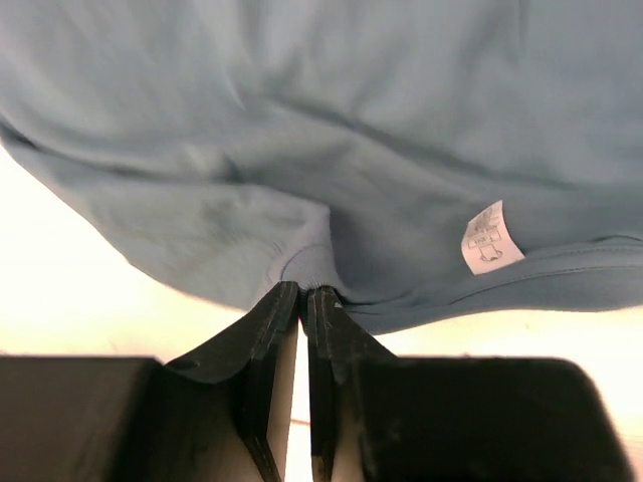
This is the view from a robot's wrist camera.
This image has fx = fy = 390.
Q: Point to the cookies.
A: The camera can't see the cookies from here.
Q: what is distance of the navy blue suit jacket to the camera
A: I don't see any navy blue suit jacket in this image.
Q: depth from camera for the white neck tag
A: In this image, the depth of the white neck tag is roughly 0.204 meters.
